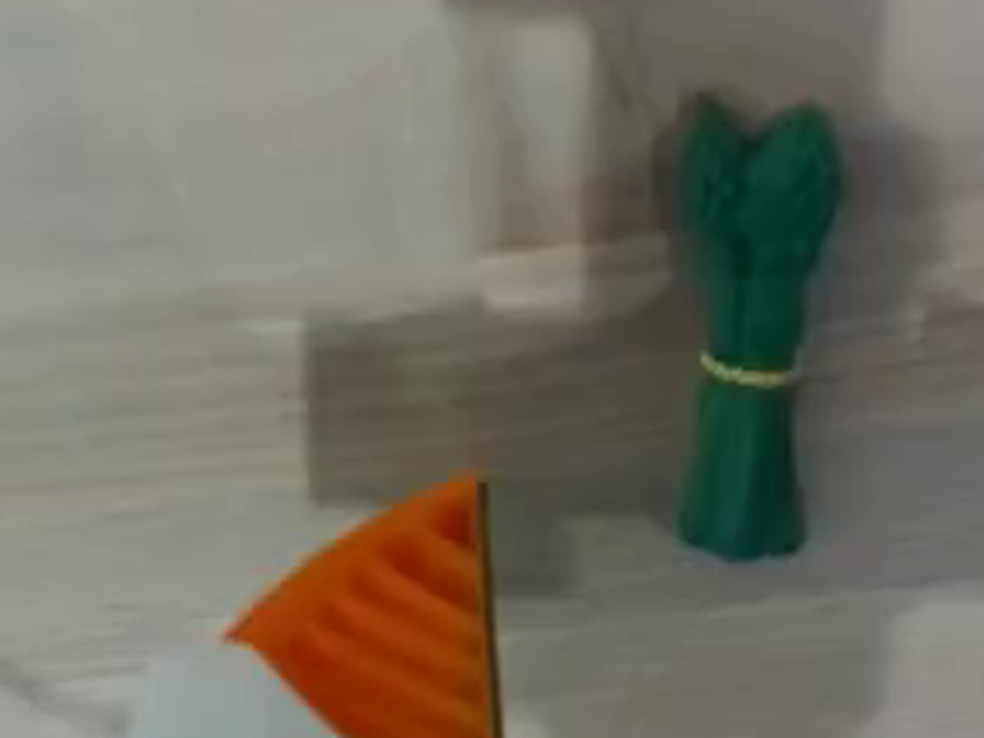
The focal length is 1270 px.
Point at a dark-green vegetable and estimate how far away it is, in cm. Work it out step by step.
Position in the image: (747, 330)
Edge pixels: (759, 120), (759, 557)
Apparent size = 557 − 120 = 437 px
Actual size ≈ 9.5 cm
Distance from the camera = focal length × actual size / apparent size = 1270 × 9.5 / 437 = 27.6 cm
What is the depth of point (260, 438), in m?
0.30
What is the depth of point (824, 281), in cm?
29.0
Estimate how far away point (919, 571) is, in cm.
30.5
